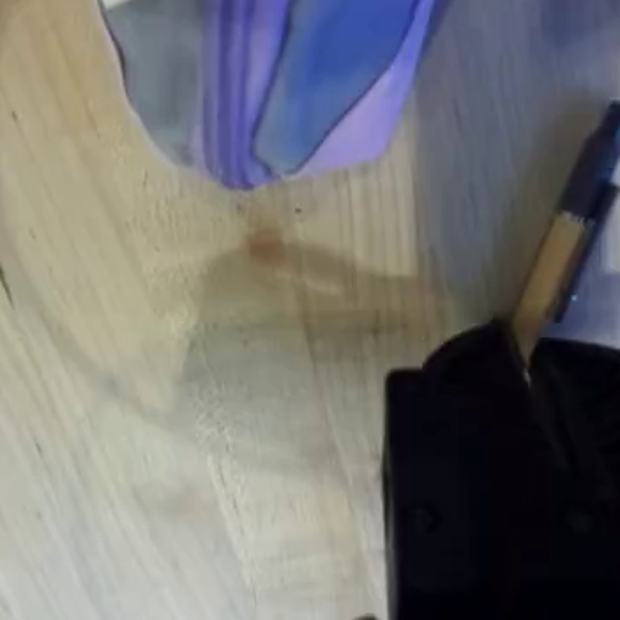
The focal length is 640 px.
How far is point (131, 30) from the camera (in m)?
0.132
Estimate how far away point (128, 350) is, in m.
0.212
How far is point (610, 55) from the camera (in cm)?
17.8
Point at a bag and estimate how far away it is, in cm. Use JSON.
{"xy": [267, 66], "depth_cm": 10.3}
